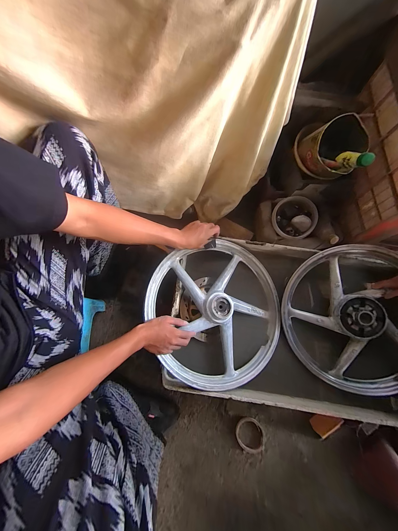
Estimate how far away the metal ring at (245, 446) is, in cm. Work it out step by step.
Endpoints: (249, 416), (249, 454)
Physical span: about 11.2 cm
Apparent span = 454 - 416 = 38 px
Focal length: about 200 px
Depth = focal length * physical span / apparent span = 200 * 11.2 / 38 = 58.9 cm
